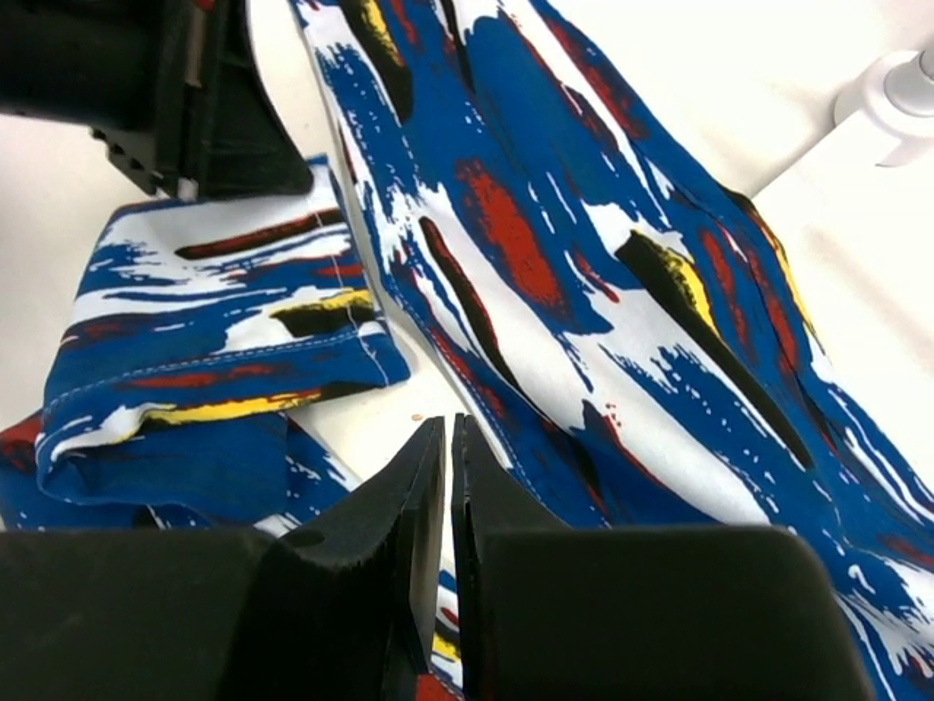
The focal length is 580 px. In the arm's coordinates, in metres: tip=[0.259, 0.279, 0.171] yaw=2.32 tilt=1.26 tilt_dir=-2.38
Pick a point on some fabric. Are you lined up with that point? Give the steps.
Fabric: pixel (604, 300)
Going straight down, the gripper lands at: (449, 429)
Error right in the picture ≈ 0.068 m
Error up in the picture ≈ 0.101 m
Picture right, in the arm's axes = (cos(yaw), sin(yaw)) = (cos(2.32), sin(2.32)) = (-0.681, 0.732)
Picture up, in the arm's axes = (-sin(yaw), cos(yaw)) = (-0.732, -0.681)
Move = error right × picture right + error up × picture up = 0.068 × (-0.681, 0.732) + 0.101 × (-0.732, -0.681) = (-0.120, -0.019) m
Goal = tip + move = (0.259, 0.279) + (-0.120, -0.019) = (0.139, 0.260) m
Distance to move = √((-0.120)² + (-0.019)²) = 0.121 m
Lined up (within 0.02 m)? 0.121 ≥ 0.02, so no
